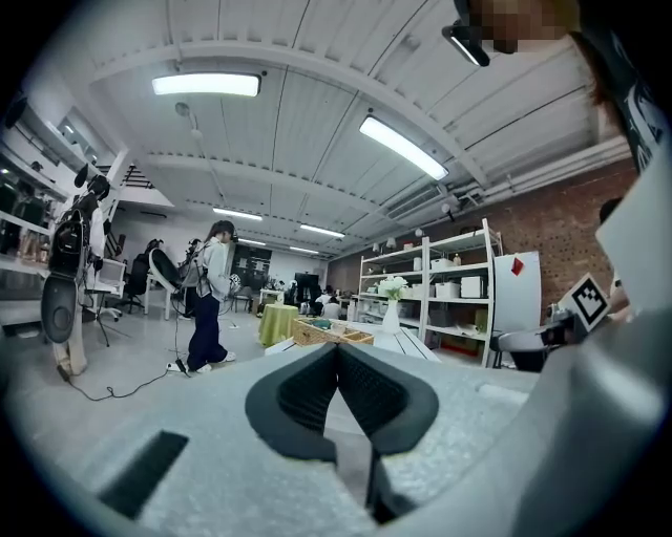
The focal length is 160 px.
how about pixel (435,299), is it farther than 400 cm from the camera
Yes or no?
no
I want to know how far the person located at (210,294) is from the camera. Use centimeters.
129.5 cm
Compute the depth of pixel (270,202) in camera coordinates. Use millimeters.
3640 mm
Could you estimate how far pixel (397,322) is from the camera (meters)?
0.891 m
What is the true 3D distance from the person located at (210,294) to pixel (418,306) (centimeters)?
345.0 cm
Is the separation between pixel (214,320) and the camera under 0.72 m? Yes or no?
no
